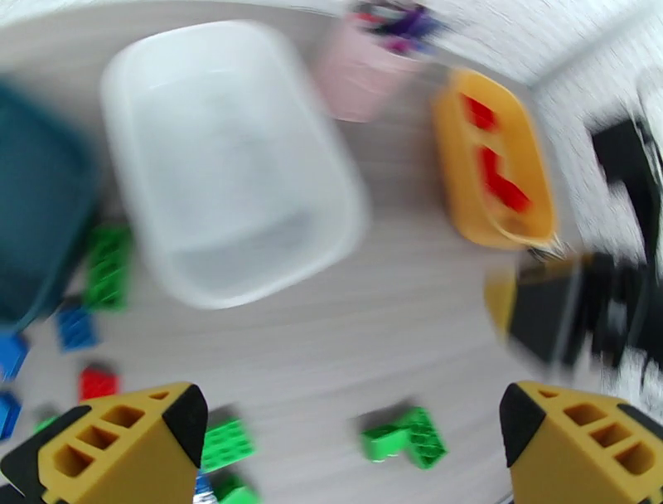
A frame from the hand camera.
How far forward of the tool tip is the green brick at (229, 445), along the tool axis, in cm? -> Approximately 6.9 centimetres.
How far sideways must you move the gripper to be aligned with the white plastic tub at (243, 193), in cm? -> Left: 8.8 centimetres.
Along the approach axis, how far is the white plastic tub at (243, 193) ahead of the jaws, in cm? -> Approximately 23.0 centimetres.
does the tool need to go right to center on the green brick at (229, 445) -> No.
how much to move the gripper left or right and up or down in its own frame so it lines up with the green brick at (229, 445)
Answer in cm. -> Left: 8.7 centimetres and down: 15.1 centimetres.
